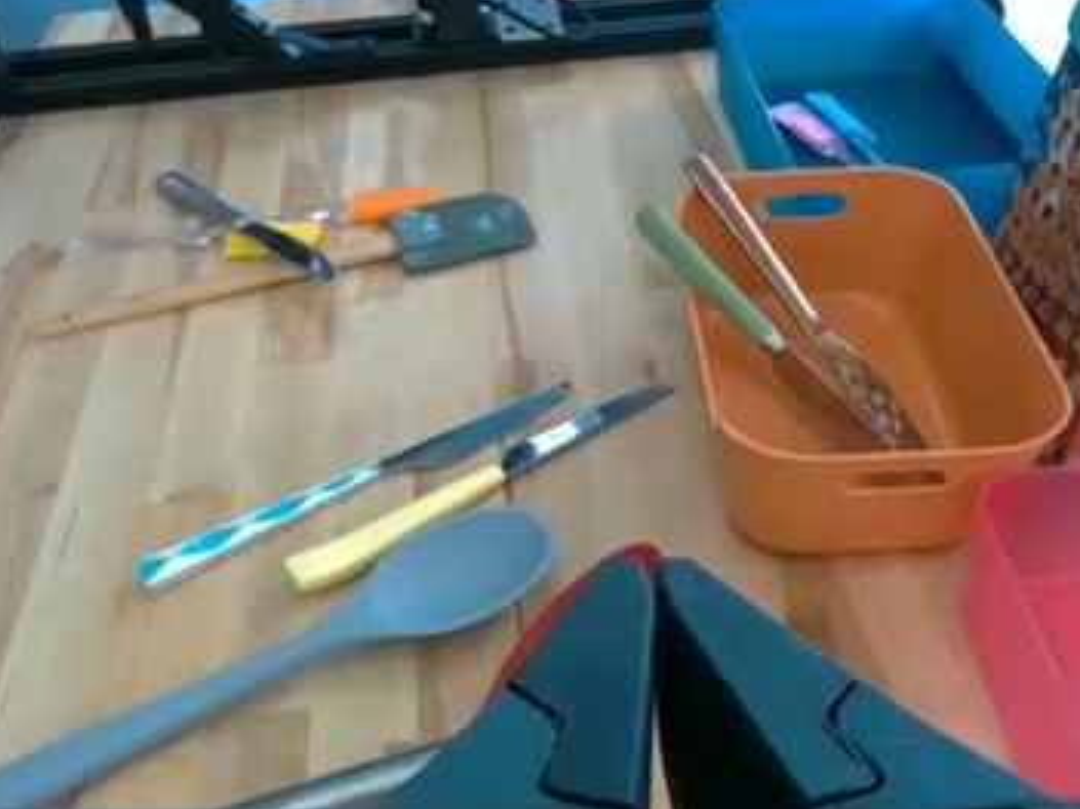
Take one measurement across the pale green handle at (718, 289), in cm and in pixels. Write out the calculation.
Real span ≈ 9.9 cm
Edges: (640, 211), (775, 346)
Span in pixels = √((775 - 640)² + (346 - 211)²) = 191 px
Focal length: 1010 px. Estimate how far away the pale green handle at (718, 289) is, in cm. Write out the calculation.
Depth = focal length · real span / span in pixels = 1010 · 9.9 / 191 = 52.4 cm
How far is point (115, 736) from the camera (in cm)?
38.9
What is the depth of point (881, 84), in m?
0.750
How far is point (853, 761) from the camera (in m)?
0.065
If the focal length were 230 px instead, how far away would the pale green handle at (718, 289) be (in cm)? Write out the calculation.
Depth = focal length · real span / span in pixels = 230 · 9.9 / 191 = 11.9 cm
